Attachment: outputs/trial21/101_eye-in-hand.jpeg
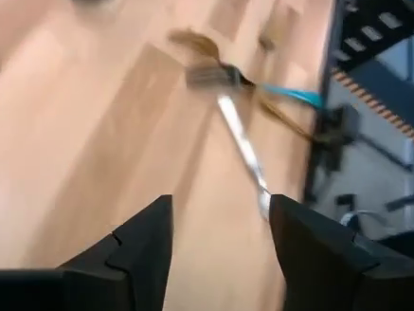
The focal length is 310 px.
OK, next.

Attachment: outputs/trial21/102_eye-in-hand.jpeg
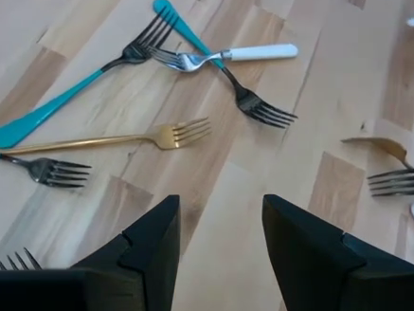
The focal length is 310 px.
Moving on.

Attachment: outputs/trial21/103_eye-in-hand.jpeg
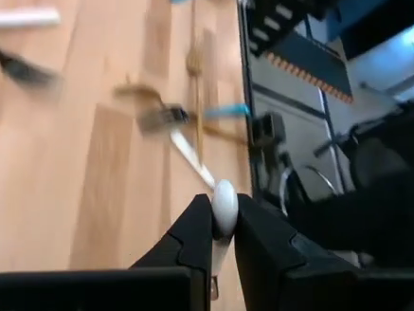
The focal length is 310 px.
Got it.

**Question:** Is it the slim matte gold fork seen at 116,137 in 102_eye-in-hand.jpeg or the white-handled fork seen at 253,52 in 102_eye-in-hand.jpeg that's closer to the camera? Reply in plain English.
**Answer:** The slim matte gold fork is in front.

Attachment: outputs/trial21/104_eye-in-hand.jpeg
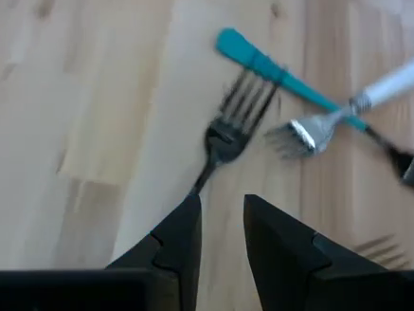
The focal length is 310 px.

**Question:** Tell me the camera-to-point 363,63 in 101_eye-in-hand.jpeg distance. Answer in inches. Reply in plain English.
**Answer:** Looks like 30.3 inches.

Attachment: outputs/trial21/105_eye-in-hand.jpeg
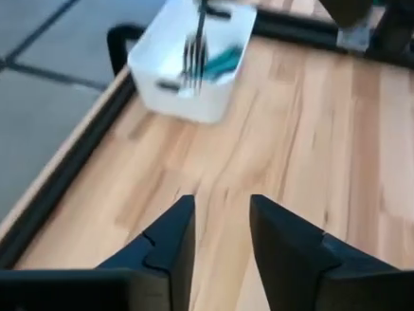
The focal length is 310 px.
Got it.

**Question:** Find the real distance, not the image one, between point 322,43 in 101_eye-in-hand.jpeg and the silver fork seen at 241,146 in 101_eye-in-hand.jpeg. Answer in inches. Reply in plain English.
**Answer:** Roughly 10.1 inches.

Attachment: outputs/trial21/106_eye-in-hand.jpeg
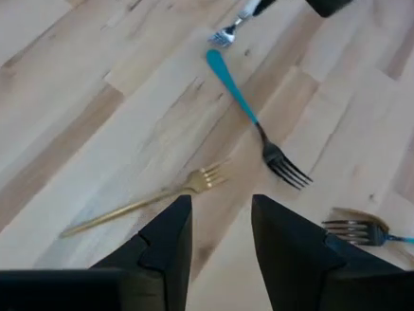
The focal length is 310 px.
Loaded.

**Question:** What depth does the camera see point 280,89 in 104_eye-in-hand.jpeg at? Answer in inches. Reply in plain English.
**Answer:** Close to 8.0 inches.

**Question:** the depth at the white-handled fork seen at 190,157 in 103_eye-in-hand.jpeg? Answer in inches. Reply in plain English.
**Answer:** Approximately 15.7 inches.

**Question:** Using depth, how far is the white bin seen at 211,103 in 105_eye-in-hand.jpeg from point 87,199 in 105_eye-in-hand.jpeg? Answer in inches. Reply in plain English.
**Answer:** Straight line: 7.7 inches.

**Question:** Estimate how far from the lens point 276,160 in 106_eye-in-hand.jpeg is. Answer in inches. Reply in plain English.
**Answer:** 14.0 inches.

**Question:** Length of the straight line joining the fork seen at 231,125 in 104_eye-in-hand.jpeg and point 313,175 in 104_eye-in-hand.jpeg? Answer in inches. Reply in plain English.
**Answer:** About 2.3 inches apart.

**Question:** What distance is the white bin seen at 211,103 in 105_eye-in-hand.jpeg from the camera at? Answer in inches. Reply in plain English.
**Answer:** Looks like 15.8 inches.

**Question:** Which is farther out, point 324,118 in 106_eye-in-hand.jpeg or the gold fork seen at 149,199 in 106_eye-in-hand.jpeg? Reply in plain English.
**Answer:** My answer is point 324,118 in 106_eye-in-hand.jpeg.

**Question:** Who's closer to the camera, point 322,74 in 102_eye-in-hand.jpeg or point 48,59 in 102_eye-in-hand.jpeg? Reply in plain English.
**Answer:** Point 48,59 in 102_eye-in-hand.jpeg is closest.

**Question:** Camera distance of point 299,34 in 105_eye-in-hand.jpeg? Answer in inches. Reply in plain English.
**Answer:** It's about 21.6 inches away.

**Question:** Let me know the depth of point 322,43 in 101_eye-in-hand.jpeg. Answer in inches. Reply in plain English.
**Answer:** Point 322,43 in 101_eye-in-hand.jpeg sits about 18.8 inches away.

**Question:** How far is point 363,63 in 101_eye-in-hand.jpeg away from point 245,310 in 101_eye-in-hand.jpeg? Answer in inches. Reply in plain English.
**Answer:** I get 27.7 inches.

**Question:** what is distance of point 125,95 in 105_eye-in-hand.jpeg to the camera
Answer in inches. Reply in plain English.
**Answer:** Roughly 17.7 inches.

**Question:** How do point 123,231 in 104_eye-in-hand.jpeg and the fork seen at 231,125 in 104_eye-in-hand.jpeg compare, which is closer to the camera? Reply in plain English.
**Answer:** Point 123,231 in 104_eye-in-hand.jpeg is closest.

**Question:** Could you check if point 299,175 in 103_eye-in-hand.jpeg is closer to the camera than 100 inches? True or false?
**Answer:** true

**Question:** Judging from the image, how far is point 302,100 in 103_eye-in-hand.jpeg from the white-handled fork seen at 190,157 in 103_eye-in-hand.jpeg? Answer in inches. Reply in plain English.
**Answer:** roughly 78.1 inches

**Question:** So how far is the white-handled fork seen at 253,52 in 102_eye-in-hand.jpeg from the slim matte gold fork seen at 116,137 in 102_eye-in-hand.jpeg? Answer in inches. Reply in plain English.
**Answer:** The distance is about 6.8 inches.

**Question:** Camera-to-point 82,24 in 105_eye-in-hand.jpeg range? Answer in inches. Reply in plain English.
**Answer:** It's about 80.8 inches away.

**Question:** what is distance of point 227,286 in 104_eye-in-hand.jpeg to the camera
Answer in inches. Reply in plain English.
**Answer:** Approximately 6.2 inches.

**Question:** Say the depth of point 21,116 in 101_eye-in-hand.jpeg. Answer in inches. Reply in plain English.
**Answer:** Around 9.5 inches.

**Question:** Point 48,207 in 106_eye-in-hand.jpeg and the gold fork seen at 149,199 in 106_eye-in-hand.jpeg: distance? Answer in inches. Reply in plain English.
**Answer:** That's roughly 3.8 inches.

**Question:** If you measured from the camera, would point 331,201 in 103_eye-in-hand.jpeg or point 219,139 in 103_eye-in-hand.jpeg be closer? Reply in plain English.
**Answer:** Point 219,139 in 103_eye-in-hand.jpeg.

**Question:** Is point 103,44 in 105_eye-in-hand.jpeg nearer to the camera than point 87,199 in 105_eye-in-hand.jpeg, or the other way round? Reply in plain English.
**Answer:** Looks like point 87,199 in 105_eye-in-hand.jpeg.

